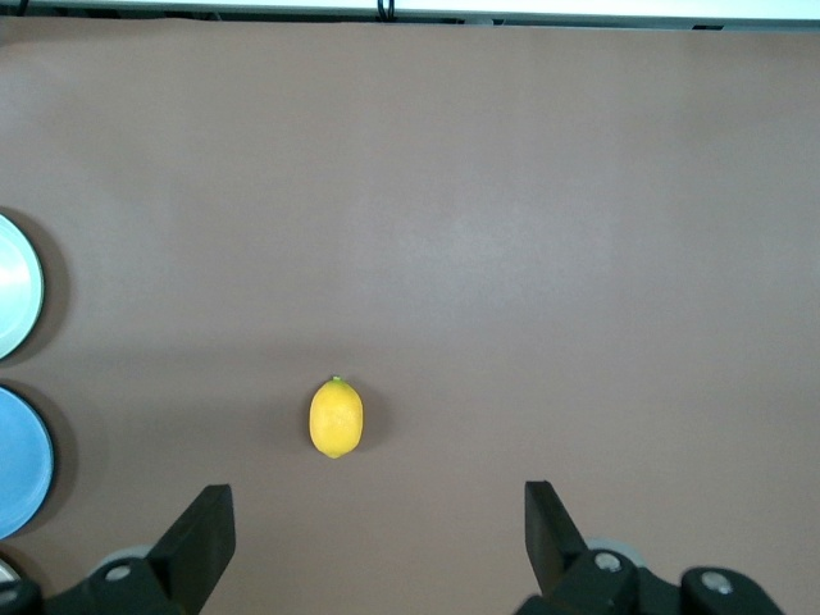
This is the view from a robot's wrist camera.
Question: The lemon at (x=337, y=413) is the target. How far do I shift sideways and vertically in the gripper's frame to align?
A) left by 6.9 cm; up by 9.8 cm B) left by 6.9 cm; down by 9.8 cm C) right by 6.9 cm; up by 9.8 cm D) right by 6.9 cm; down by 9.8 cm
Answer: B

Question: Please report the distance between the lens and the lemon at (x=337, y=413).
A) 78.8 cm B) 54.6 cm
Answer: B

